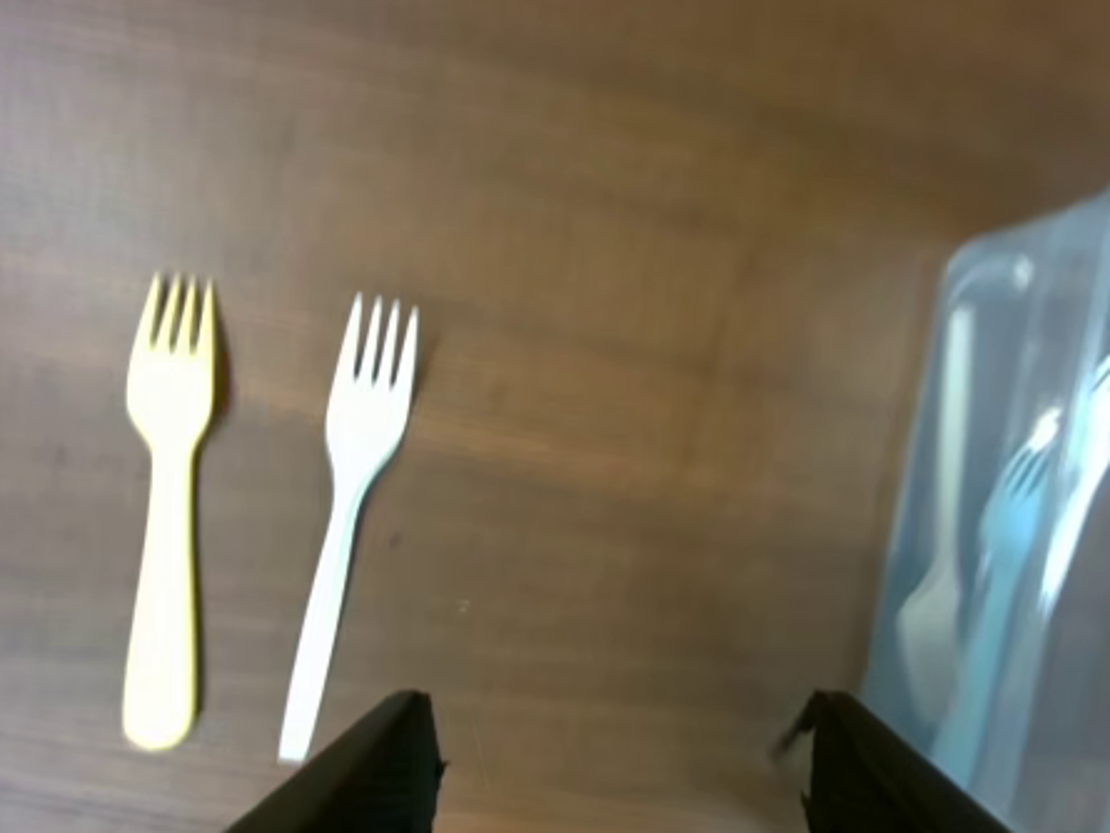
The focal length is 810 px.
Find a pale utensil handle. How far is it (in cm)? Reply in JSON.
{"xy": [160, 669], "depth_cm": 27.7}
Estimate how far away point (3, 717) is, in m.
0.271
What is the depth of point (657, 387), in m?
0.309
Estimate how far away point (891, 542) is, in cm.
33.8
